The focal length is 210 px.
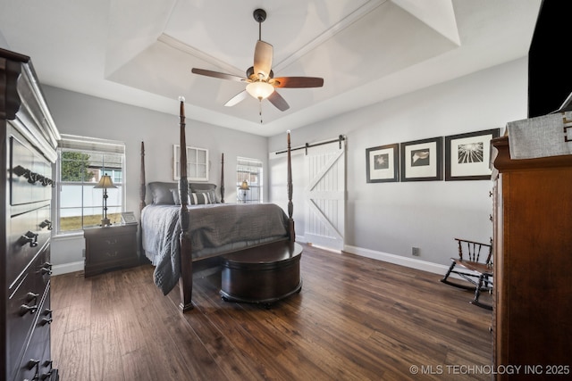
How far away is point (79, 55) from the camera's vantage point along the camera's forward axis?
94.9 inches

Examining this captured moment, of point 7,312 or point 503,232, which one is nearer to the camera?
point 7,312

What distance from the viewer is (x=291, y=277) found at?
92.4 inches

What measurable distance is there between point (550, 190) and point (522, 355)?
2.15ft

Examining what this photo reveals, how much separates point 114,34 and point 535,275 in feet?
11.8

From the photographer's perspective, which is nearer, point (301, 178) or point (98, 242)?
point (98, 242)

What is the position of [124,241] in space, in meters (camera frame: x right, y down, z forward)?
(-2.49, 0.79, 3.25)

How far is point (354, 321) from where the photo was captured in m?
1.93

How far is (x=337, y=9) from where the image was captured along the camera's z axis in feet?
6.93

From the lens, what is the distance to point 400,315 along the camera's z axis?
2023 millimetres

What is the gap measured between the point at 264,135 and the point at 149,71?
308 cm

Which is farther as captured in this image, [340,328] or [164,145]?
[164,145]

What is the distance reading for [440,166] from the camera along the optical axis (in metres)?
3.02

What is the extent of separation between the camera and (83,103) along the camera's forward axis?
325 centimetres

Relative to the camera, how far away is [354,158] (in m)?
3.99

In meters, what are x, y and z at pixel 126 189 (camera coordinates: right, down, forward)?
(-2.74, -0.02, 3.62)

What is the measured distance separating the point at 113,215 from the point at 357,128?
4.55 metres

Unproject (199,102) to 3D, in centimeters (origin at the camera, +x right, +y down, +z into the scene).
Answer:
(-148, -152, 361)

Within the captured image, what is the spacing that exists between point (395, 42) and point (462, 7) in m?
0.65

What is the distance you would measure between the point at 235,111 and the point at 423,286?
13.5 feet

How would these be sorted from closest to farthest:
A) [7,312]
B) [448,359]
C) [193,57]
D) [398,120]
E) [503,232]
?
[7,312] < [503,232] < [448,359] < [193,57] < [398,120]

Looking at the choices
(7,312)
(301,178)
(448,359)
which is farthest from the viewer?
(301,178)

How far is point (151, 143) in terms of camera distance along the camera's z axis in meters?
3.90
